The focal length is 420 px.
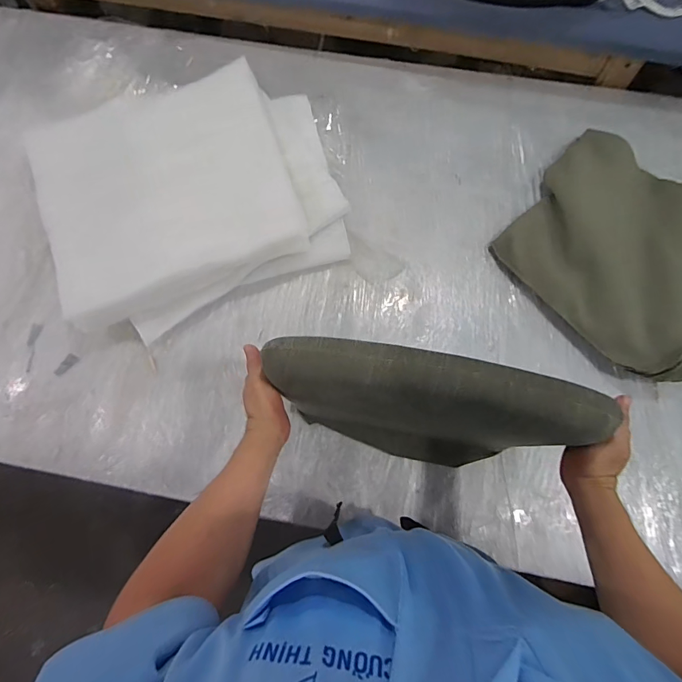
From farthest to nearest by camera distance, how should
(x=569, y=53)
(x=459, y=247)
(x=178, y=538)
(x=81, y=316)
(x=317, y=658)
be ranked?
(x=569, y=53) > (x=459, y=247) > (x=81, y=316) > (x=178, y=538) > (x=317, y=658)

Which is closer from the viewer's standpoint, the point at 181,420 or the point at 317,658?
the point at 317,658

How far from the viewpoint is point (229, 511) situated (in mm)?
462

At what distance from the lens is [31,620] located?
1306 millimetres

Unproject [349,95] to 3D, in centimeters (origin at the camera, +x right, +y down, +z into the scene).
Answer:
(2.2, -63.4, 108.6)

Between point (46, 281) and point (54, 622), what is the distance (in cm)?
110.1

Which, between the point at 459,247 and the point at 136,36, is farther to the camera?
the point at 136,36

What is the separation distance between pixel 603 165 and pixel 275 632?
105.9cm

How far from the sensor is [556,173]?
0.95 m

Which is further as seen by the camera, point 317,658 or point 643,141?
point 643,141

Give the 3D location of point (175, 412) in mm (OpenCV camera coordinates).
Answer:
(-338, 146, 856)

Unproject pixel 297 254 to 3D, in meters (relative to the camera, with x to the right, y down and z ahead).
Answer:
(-0.094, -0.188, 0.917)

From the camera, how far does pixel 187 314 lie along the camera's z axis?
886mm

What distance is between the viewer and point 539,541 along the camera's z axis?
76.9 cm

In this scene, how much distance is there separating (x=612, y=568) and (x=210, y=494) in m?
0.46

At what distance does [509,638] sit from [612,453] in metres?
0.36

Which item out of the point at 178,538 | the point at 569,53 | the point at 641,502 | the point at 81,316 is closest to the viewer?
the point at 178,538

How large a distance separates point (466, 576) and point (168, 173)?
90.2cm

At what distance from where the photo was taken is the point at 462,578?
330mm

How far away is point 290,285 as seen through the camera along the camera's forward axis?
94.4 cm

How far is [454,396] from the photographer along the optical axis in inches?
18.66

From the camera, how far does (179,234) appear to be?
86.5 centimetres

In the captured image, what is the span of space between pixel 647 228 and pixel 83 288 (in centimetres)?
121.2
